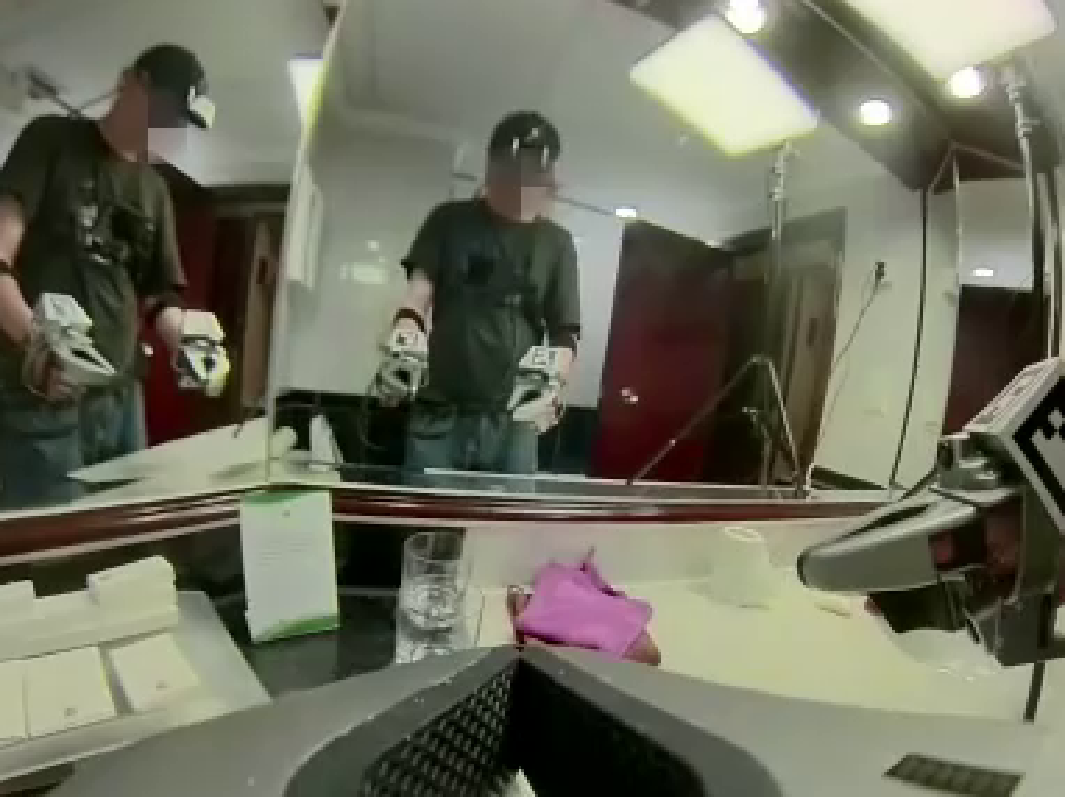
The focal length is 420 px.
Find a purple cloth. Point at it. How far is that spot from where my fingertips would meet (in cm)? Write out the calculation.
Where the fingertips would meet: pixel (543, 625), depth ≈ 11.0 cm
Purple cloth: pixel (575, 611), depth ≈ 45.5 cm
Forward = object depth - fingertip depth = 45.5 - 11.0 = 34.5 cm
Right of the fingertips ≈ 6.2 cm
Down from the fingertips ≈ 15.1 cm
Total distance = √(forward² + right² + down²) = √(34.5² + 6.2² + 15.1²) = 38.2 cm
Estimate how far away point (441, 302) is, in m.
1.071
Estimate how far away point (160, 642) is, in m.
0.255
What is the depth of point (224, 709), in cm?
22.9
